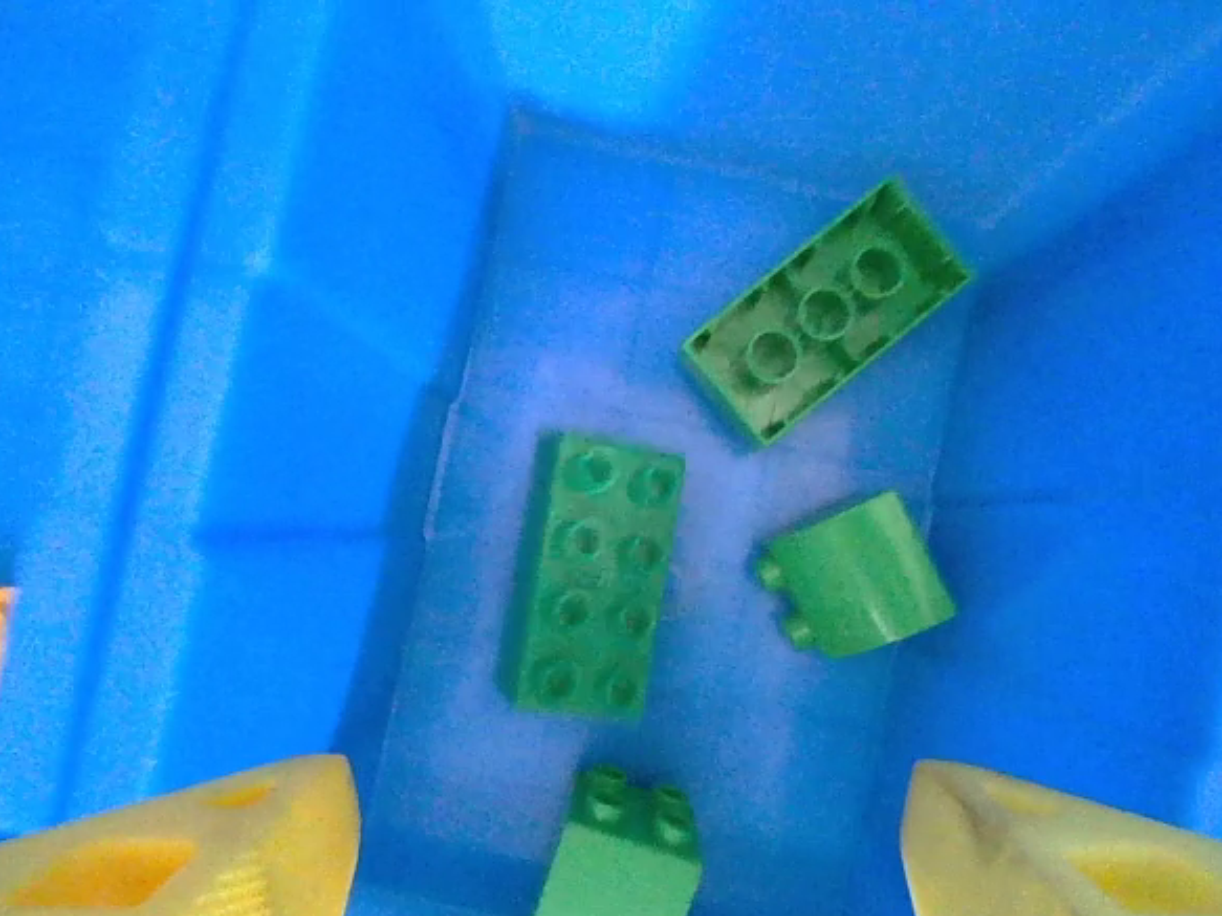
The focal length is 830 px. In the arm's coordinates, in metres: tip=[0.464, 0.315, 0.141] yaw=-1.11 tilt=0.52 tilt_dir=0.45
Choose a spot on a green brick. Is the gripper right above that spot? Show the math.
Green brick: at (600, 522)
Going straight down, the gripper lands at: (628, 670)
Error right in the image ≈ -0.006 m
Error up in the image ≈ 0.033 m
Image right, in the arm's axes = (cos(yaw), sin(yaw)) = (cos(-1.11), sin(-1.11)) = (0.445, -0.896)
Image up, in the arm's axes = (-sin(yaw), cos(yaw)) = (0.896, 0.445)
Move = error right × image right + error up × image up = -0.006 × (0.445, -0.896) + 0.033 × (0.896, 0.445) = (0.027, 0.020) m
Goal = tip + move = (0.464, 0.315) + (0.027, 0.020) = (0.491, 0.335) m
Distance to move = √(0.027² + 0.020²) = 0.034 m
Lined up (within 0.02 m)? 0.034 ≥ 0.02, so no
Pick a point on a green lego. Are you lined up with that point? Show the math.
Green lego: at (866, 281)
Going straight down, the gripper lands at: (628, 670)
Error right in the image ≈ 0.057 m
Error up in the image ≈ 0.091 m
Image right, in the arm's axes = (cos(yaw), sin(yaw)) = (cos(-1.11), sin(-1.11)) = (0.445, -0.896)
Image up, in the arm's axes = (-sin(yaw), cos(yaw)) = (0.896, 0.445)
Move = error right × image right + error up × image up = 0.057 × (0.445, -0.896) + 0.091 × (0.896, 0.445) = (0.107, -0.011) m
Goal = tip + move = (0.464, 0.315) + (0.107, -0.011) = (0.571, 0.304) m
Distance to move = √(0.107² + (-0.011)²) = 0.108 m
Lined up (within 0.02 m)? 0.108 ≥ 0.02, so no
